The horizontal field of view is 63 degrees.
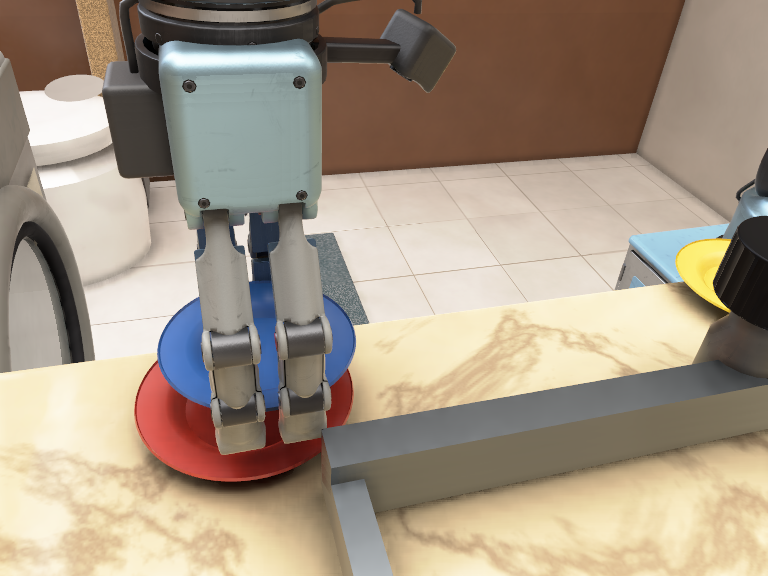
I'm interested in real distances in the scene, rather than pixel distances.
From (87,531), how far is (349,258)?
5.792 ft

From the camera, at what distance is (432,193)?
243.1 centimetres

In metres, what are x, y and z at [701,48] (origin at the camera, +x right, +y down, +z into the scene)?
(1.226, -0.925, 2.425)

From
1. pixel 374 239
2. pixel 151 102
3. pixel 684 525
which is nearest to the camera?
pixel 151 102

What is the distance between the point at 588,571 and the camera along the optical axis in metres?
0.285

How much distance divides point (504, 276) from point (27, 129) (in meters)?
1.401

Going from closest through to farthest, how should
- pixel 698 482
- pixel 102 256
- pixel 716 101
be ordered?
pixel 698 482 → pixel 102 256 → pixel 716 101

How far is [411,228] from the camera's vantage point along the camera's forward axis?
2.213m

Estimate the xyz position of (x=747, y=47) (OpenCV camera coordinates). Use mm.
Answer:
(1288, -852, 2225)

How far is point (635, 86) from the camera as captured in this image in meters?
2.649

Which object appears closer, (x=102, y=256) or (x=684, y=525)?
(x=684, y=525)

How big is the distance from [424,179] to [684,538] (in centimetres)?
229.0

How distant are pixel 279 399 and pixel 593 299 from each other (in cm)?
27.4

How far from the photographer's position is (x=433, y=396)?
0.366 metres

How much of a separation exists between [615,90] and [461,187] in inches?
31.70

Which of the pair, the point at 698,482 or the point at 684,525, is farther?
the point at 698,482

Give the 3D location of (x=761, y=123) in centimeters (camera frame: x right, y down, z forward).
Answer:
(132.6, -57.8, 220.5)

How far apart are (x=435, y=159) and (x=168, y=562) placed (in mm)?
2427

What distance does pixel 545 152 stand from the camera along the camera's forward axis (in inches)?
107.23

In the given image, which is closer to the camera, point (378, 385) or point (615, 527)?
point (615, 527)

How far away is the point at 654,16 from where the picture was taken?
8.136ft

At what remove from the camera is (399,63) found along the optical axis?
264 mm

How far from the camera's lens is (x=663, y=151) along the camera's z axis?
269.0 cm
